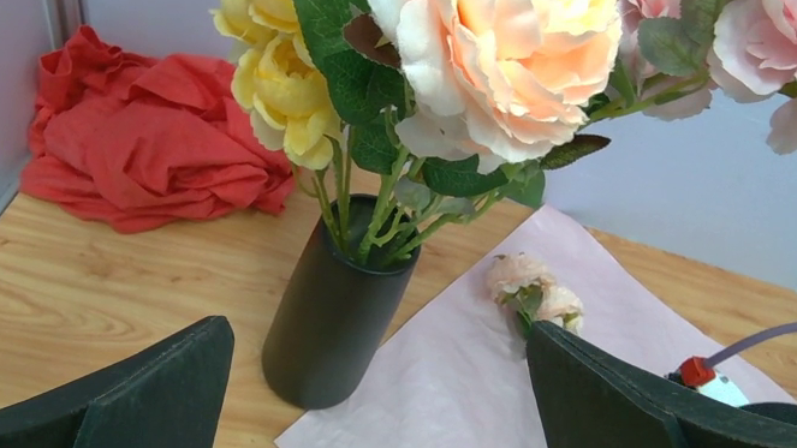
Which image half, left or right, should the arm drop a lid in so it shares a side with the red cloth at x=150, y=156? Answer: Left
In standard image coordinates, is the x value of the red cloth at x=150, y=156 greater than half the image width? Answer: No
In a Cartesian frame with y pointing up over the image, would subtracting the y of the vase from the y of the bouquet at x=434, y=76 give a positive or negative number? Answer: Positive
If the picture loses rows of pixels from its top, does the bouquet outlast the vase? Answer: No
